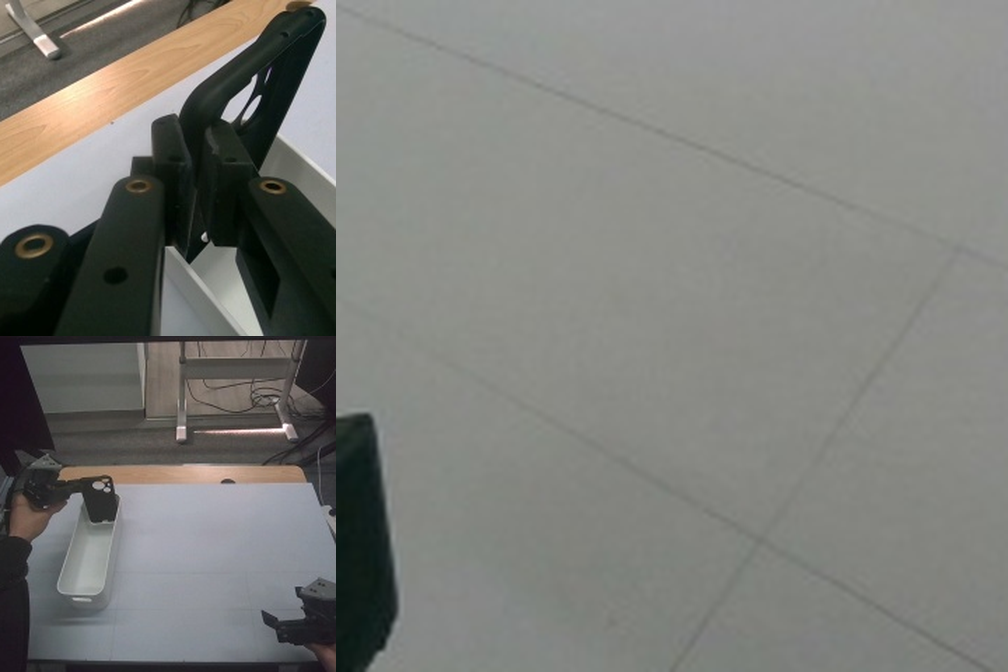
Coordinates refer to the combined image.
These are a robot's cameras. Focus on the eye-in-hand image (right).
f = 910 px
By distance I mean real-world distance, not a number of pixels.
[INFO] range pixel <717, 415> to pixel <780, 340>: 25mm.
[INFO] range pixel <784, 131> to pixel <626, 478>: 115mm.
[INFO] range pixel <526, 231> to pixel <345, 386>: 63mm.
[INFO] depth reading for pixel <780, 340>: 222mm.
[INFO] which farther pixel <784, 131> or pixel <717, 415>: Pixel <784, 131>.
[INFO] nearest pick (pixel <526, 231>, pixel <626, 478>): Pixel <626, 478>.
